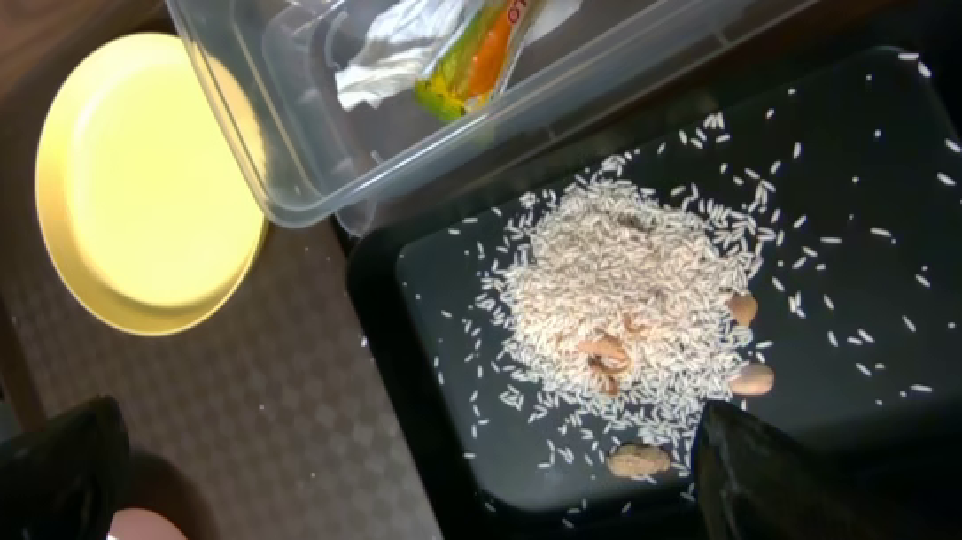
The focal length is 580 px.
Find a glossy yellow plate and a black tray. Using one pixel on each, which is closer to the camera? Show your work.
Glossy yellow plate: at (149, 215), depth: about 37.3 cm
Black tray: at (413, 255), depth: about 31.1 cm
Comparison: 31.1 < 37.3
Closer: black tray
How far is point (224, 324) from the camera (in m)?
0.358
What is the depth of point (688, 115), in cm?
25.7
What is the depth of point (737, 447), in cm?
8.0
